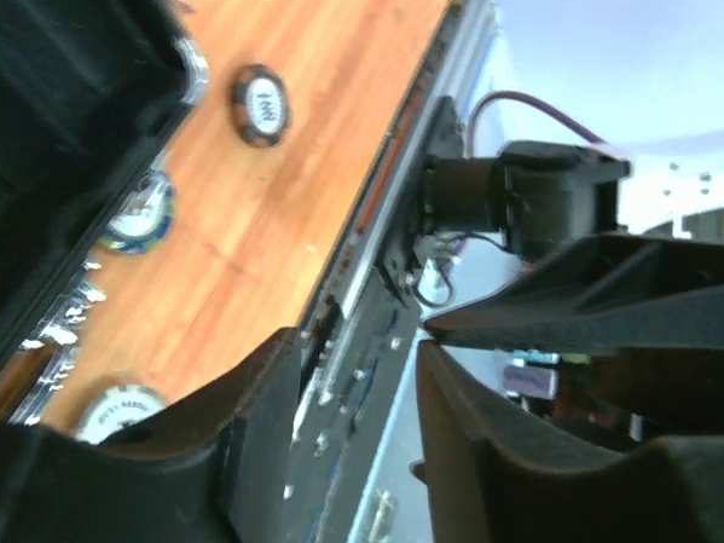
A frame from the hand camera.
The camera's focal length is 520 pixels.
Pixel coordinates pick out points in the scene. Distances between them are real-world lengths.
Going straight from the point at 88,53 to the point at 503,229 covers 31.8 centimetres.
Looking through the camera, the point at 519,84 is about 69.8 centimetres away.
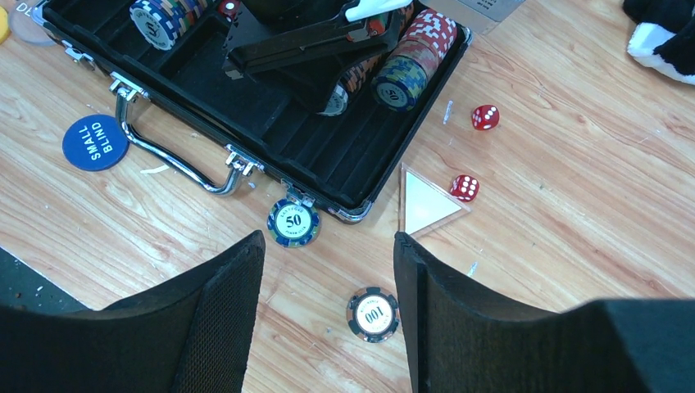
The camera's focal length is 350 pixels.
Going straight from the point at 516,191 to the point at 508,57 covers 14.0 centimetres.
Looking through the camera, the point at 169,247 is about 26.3 centimetres away.
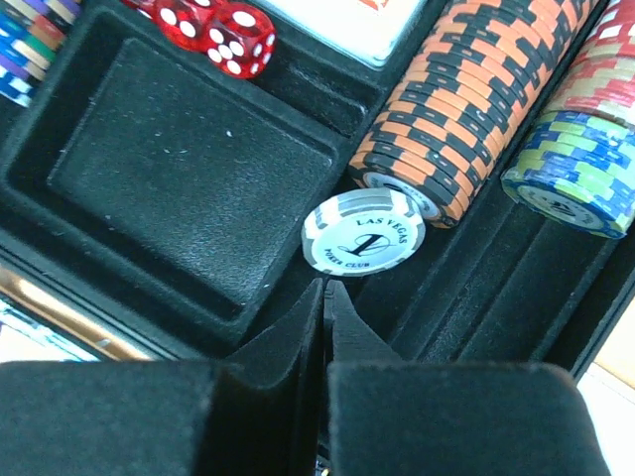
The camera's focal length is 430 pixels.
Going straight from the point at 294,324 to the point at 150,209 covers 9.2 centimetres.
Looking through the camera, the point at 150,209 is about 16.7 centimetres away.
